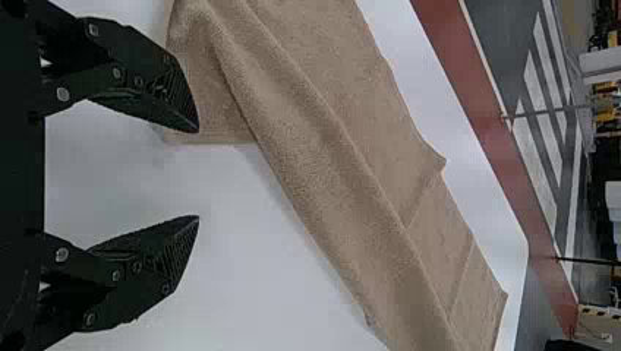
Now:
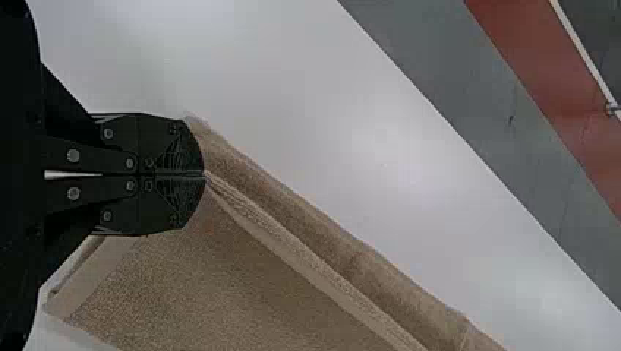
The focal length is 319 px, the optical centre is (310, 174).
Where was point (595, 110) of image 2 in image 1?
[493, 116]
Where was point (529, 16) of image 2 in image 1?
[451, 26]
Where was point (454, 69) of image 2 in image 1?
hidden
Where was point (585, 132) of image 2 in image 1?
[485, 132]
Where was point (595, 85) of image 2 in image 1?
[493, 96]
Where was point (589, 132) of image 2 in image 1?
[488, 133]
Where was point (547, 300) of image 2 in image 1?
[477, 195]
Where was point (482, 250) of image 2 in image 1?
[439, 137]
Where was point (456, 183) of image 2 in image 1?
[424, 75]
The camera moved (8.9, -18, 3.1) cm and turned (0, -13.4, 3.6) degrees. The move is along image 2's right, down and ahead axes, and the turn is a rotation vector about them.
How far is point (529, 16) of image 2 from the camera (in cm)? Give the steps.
Match in image 1: (451, 26)
Lens distortion: small
Corrected for the turn = (451, 26) rotated by (0, 13.4, -3.6) degrees = (541, -8)
Disparity in y = -8 − 16 = -24 px
Pixels from centre = -8 − 174 = -182 px
Depth = (focal length × move down − pixels from centre × move ahead) ÷ disparity = (319 × (-18) − (-182) × 3.1) ÷ (-24) = (-5742 − (-564.2)) ÷ (-24) = -5177.8 ÷ (-24) = 215.7 cm
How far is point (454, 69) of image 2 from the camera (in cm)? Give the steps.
Match in image 1: hidden, so can't triangulate
Depth ≈ 170.7 cm
